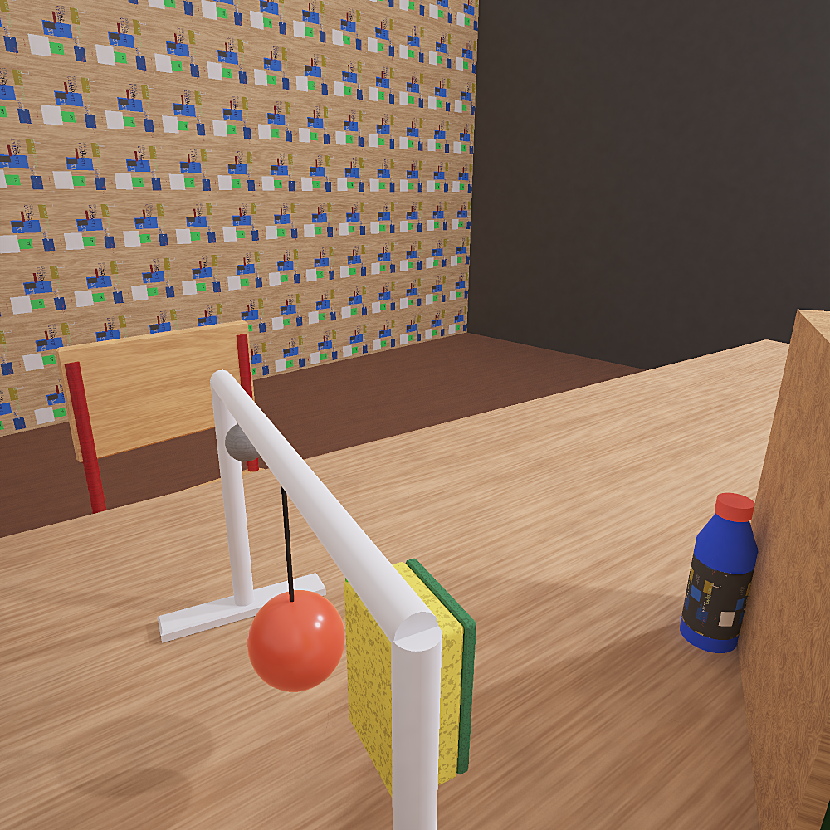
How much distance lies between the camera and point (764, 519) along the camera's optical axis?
541 millimetres

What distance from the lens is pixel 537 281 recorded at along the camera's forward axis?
4.72 meters

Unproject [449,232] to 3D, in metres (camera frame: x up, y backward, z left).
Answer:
(1.447, -4.892, -0.274)

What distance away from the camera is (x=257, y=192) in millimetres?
3663

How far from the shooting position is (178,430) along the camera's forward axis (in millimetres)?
1436

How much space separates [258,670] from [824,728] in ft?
1.07

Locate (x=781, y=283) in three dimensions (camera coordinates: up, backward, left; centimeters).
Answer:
(75.8, -355.1, -211.2)

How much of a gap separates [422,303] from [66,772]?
4581 mm

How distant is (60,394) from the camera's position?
3173 millimetres

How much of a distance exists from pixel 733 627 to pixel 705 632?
0.93 inches

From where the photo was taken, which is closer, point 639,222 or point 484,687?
point 484,687

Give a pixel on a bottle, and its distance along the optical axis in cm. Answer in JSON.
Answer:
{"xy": [720, 576], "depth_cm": 54.1}

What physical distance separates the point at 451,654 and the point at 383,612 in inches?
1.95

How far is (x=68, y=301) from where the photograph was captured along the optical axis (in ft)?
10.15

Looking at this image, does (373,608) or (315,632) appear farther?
(315,632)

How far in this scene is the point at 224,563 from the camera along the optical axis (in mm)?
695

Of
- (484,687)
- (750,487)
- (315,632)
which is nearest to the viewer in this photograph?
(315,632)

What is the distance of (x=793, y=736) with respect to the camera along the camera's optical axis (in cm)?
36.3
